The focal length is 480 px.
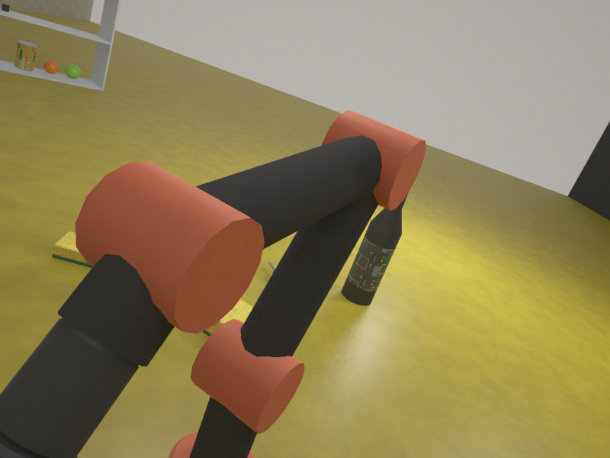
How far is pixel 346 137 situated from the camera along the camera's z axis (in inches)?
18.91

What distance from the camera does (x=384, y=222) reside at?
104.1 centimetres

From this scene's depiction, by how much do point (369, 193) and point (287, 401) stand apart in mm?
233

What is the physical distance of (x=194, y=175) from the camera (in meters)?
1.55

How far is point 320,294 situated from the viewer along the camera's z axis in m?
0.48

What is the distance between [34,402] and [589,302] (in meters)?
1.94

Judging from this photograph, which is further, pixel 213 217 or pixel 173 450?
pixel 173 450

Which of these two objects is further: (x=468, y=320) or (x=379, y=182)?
(x=468, y=320)

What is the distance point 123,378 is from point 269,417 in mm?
232

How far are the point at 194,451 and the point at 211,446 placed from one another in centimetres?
3.7

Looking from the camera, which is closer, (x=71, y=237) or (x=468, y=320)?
(x=71, y=237)

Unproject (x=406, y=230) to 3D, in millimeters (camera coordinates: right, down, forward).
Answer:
(386, 4, 1816)

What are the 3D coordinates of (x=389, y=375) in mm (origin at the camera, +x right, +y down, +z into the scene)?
(155, 270, 876)

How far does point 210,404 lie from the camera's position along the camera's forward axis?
1.613ft

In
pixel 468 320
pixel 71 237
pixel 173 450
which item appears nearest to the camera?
pixel 173 450

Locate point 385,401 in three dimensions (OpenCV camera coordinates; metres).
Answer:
(0.136, 0.290, 0.803)

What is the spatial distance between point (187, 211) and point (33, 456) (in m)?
0.15

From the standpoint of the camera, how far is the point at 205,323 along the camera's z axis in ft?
0.98

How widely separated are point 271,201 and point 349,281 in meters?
0.79

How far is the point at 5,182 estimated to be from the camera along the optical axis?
105.9cm

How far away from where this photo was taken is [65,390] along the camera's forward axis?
0.824ft

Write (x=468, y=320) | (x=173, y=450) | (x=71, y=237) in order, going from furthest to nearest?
(x=468, y=320) → (x=71, y=237) → (x=173, y=450)

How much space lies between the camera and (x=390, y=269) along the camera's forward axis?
54.29 inches
